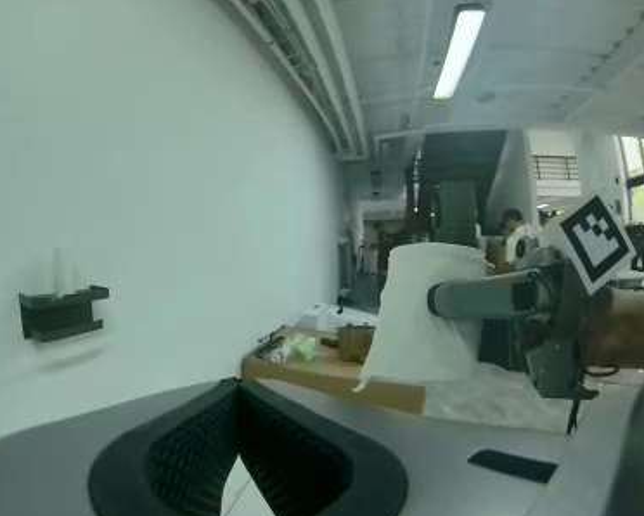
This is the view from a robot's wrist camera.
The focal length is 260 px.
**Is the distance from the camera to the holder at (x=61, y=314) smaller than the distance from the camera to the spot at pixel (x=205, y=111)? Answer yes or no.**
yes

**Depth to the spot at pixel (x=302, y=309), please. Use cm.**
approximately 223.2 cm

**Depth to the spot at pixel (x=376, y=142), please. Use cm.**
approximately 414.1 cm

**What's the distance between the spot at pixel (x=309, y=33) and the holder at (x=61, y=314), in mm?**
approximately 2045 mm

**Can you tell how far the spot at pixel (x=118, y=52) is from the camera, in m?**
approximately 0.486 m

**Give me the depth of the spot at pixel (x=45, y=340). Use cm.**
approximately 28.8 cm

